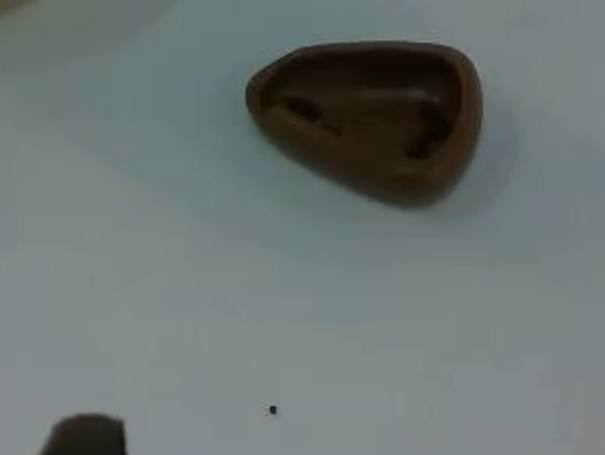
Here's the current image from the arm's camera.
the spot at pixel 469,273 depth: 48.1 cm.
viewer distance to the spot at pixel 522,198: 50.4 cm.
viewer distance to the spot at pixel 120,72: 54.3 cm.
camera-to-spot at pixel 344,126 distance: 51.3 cm.
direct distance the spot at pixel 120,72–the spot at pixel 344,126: 10.6 cm.
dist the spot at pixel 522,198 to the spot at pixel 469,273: 4.4 cm.
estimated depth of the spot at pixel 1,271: 47.6 cm.
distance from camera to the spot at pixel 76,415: 43.6 cm.
